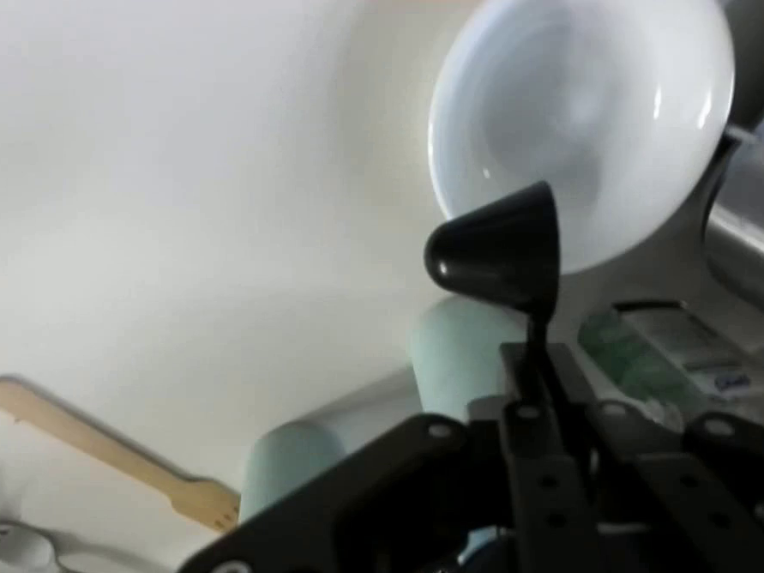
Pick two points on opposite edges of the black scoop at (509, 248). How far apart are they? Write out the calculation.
Actual span ≈ 3.4 cm
Edge pixels: (478, 299), (549, 187)
Apparent span = √((549 − 478)² + (299 − 187)²) = 133 px
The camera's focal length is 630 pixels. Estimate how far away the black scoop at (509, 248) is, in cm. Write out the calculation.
Distance = focal length × actual span / apparent span = 630 × 3.4 / 133 = 16.1 cm
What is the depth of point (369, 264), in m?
0.307
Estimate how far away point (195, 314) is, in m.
0.294
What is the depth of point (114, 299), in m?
0.278
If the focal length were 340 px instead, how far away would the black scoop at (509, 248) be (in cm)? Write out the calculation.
Distance = focal length × actual span / apparent span = 340 × 3.4 / 133 = 8.7 cm
